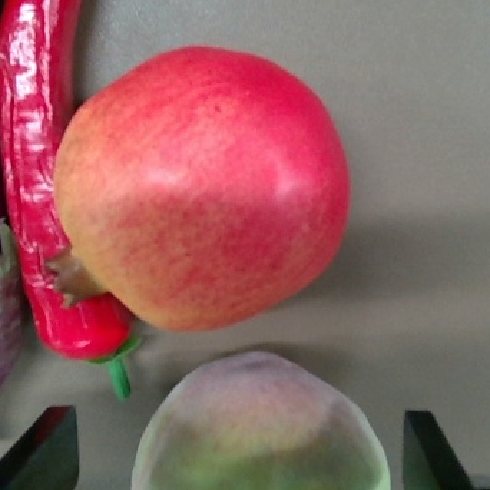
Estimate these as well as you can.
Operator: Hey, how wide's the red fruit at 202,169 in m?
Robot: Approximately 0.073 metres.
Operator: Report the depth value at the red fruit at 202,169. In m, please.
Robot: Approximately 0.125 metres.
